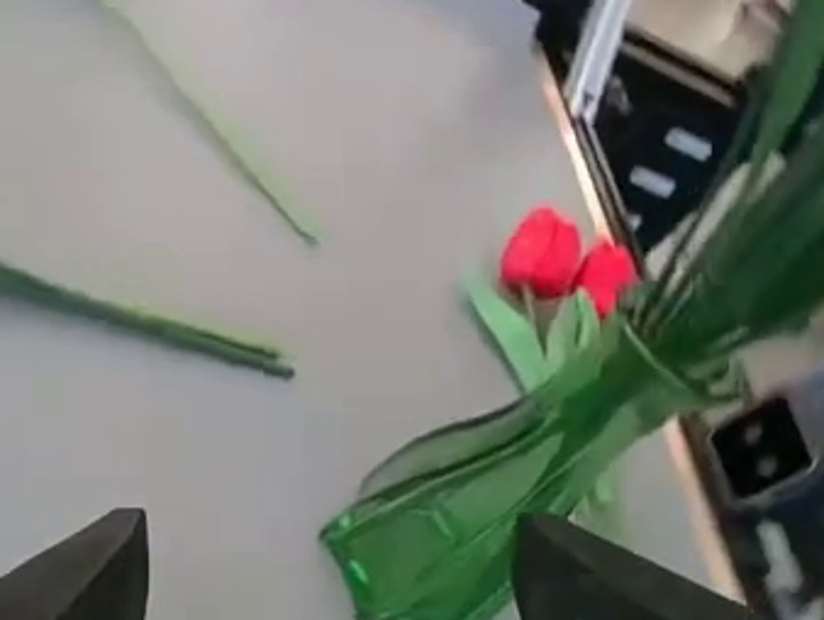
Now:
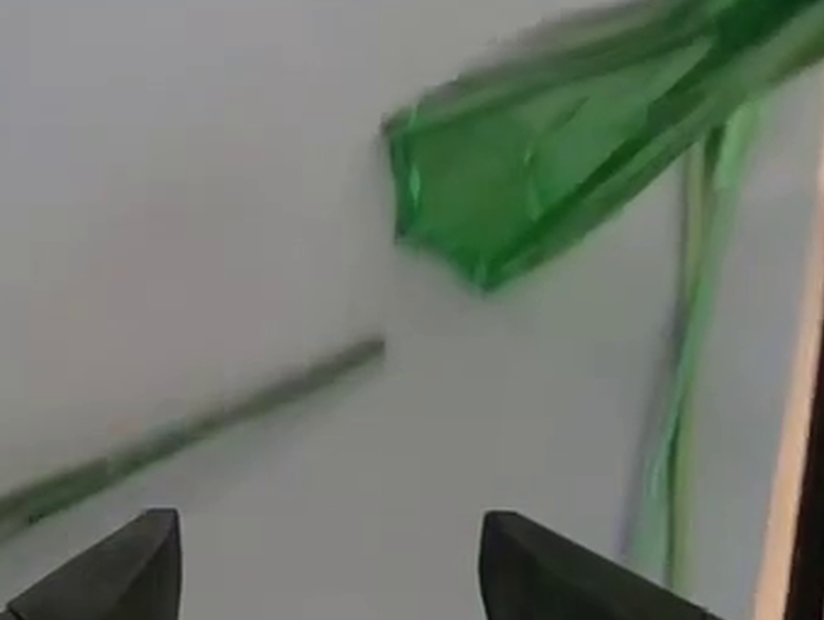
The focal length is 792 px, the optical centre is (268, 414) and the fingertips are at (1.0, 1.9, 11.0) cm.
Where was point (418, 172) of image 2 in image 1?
[358, 561]
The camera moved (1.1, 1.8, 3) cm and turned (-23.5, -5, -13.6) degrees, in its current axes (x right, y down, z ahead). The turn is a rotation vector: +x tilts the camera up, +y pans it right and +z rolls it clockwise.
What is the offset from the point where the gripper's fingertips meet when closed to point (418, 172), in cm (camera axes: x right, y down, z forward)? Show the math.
Match in image 1: (358, 561)
Lens distortion: small
Without the rotation = (358, 561) rotated by (23.5, 5, 13.6) degrees = (431, 260)
Parallax in y = 260 - 172 = 88 px
Pixels from centre = 260 - 414 = -154 px
Depth = (focal length * move down - pixels from centre * move ahead) / parallax = (792 * 1.8 - (-154) * 3) / 88 = (1425.6 - (-462)) / 88 = 1887.6 / 88 = 21.4 cm
Right of the camera = (x - centre x) * depth / focal length = (418 - 268) * 21.4 / 792 = 4.1 cm
Down from the camera = (y - centre y) * depth / focal length = (172 - 414) * 21.4 / 792 = -6.5 cm
Offset = (right, down, depth) - fingertips = (4.1, -6.5, 21.4) - (1.0, 1.9, 11.0) = (3.1, -8.4, 10.4) cm
If I closed now, would that point be between the fingertips? no
